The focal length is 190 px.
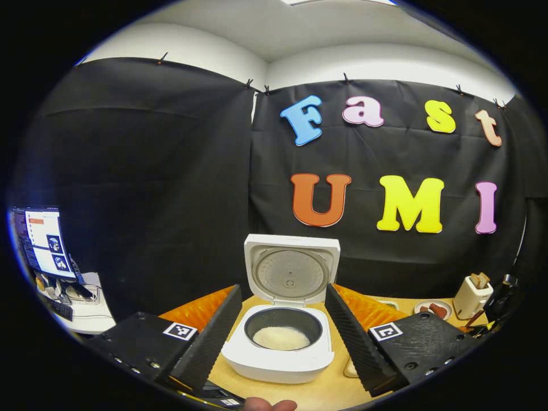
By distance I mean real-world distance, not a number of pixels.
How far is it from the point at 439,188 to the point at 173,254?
4.253ft

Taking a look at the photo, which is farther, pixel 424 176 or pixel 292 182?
pixel 292 182

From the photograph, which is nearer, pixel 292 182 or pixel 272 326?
pixel 272 326

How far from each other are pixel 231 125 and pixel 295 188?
548mm

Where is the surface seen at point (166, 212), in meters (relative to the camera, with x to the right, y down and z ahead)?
(-0.488, 0.035, 0.722)

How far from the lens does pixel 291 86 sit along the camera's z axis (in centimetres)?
92.4

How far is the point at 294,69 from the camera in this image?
1081mm

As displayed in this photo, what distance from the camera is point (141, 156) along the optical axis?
59.3 cm

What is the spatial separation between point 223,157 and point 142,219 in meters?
0.539

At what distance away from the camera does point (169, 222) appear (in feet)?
2.409

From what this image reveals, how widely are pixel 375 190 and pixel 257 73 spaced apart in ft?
5.377

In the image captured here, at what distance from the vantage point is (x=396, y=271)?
673 millimetres

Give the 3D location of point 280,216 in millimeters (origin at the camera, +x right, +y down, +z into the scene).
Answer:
(34, 67, 965)

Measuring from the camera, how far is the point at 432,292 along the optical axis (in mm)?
554

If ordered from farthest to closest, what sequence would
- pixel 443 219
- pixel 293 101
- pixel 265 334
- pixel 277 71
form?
1. pixel 277 71
2. pixel 293 101
3. pixel 443 219
4. pixel 265 334

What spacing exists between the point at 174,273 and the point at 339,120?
1.201m

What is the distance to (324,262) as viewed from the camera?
38.7cm

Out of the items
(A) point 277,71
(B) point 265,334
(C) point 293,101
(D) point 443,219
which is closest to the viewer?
(B) point 265,334

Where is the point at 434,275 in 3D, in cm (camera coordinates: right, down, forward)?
(78.0, 39.9, 56.7)

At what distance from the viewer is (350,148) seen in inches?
31.38

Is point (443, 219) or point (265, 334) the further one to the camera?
point (443, 219)

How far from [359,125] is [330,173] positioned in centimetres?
33.0

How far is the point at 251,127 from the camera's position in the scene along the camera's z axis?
1.022 metres
